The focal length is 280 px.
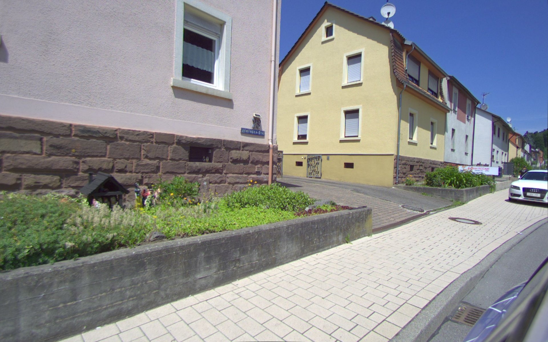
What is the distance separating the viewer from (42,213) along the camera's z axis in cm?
243

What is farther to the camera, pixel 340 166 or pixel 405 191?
pixel 340 166

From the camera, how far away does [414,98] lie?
14863 mm

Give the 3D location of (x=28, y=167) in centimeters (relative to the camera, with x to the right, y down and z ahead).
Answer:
(-352, -1, 413)

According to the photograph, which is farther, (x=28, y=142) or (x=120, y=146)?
(x=120, y=146)

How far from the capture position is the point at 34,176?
418 centimetres

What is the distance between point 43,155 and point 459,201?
1325 cm

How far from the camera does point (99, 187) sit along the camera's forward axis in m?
4.01

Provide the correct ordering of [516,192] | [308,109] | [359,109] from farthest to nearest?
[308,109]
[359,109]
[516,192]

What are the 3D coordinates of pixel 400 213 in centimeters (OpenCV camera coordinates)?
(365, 124, 794)

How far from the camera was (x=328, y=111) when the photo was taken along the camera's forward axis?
1605 cm

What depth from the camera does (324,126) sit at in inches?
641

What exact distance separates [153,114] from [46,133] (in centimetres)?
171

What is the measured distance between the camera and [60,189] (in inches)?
174

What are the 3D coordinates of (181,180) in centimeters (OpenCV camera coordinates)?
(-177, 24, 560)

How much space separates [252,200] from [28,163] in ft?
10.9

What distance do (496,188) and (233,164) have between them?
1629 centimetres

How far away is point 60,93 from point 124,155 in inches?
51.3

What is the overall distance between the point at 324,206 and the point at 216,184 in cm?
250

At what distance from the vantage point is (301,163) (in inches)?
697

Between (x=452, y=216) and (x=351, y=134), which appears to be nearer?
(x=452, y=216)

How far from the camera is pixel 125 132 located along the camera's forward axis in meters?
5.04

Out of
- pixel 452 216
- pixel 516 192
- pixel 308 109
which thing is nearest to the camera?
pixel 452 216
